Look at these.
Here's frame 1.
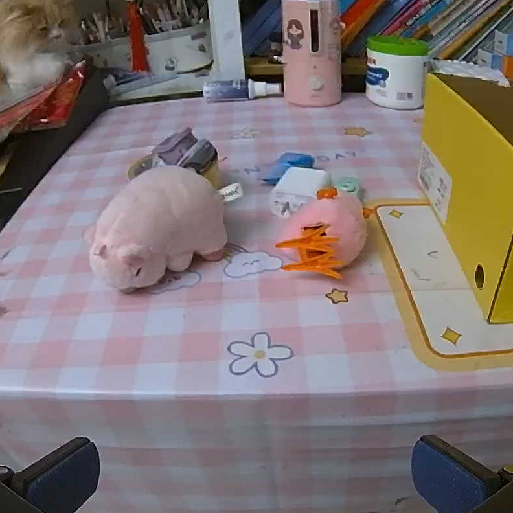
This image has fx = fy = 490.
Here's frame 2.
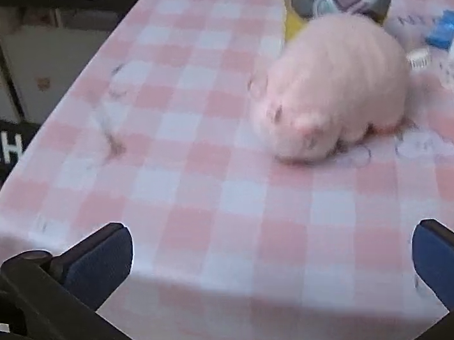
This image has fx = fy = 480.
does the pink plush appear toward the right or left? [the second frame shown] right
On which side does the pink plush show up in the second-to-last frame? left
